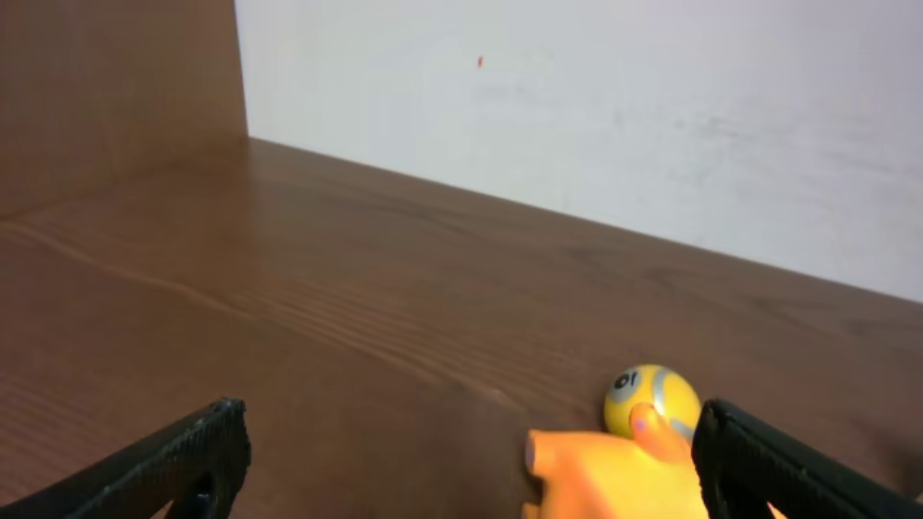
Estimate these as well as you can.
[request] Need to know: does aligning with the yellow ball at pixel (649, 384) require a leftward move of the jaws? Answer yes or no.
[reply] no
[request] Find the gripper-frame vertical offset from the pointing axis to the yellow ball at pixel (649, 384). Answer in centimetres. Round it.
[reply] down: 12 centimetres
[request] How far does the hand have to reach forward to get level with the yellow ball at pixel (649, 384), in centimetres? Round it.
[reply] 15 centimetres
